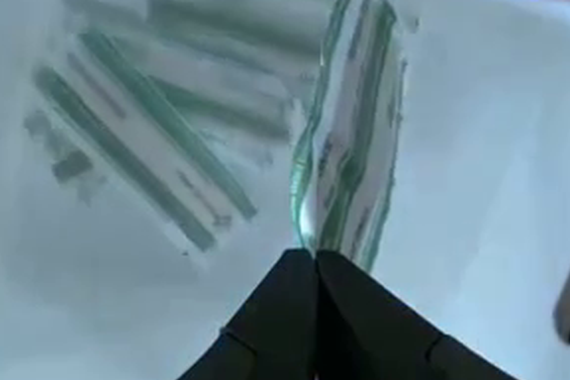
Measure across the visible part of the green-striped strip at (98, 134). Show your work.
Actual size ≈ 8.7 cm
Edge pixels: (38, 72), (209, 248)
Size in the image = √((209 - 38)² + (248 - 72)²) = 245 px
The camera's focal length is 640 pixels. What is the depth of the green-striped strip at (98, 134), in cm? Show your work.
Distance = focal length · actual size / size in the image = 640 · 8.7 / 245 = 22.7 cm
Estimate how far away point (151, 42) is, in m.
0.216
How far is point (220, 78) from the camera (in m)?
0.222
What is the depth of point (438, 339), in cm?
7.3
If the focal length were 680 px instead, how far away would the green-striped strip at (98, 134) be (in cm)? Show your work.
Distance = focal length · actual size / size in the image = 680 · 8.7 / 245 = 24.1 cm
